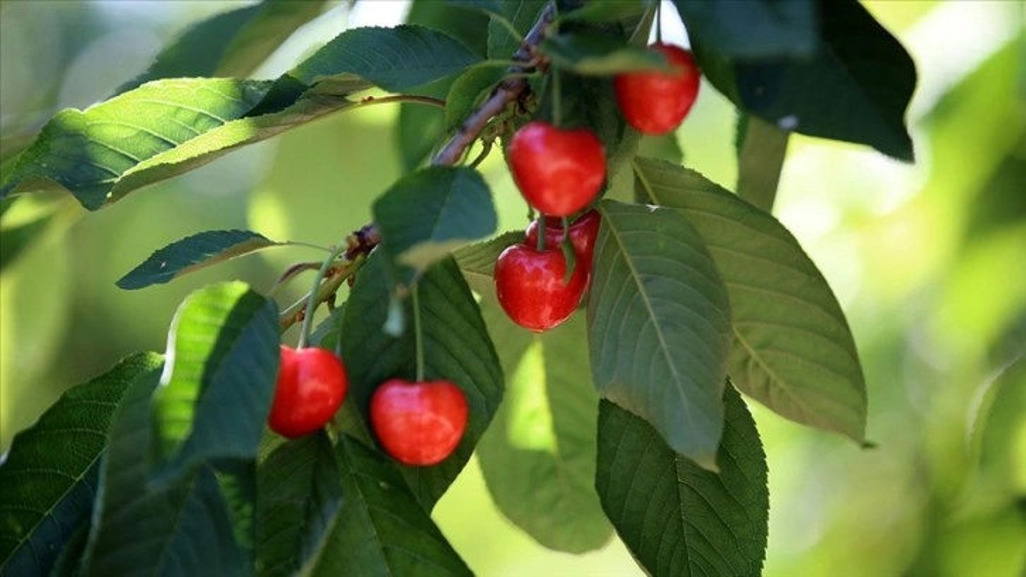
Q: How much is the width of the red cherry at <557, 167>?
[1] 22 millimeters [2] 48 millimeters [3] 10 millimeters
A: 1
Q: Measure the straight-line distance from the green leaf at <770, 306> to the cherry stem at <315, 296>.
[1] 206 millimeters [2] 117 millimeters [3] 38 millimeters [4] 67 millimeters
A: 2
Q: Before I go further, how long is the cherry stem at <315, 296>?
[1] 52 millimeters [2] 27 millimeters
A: 2
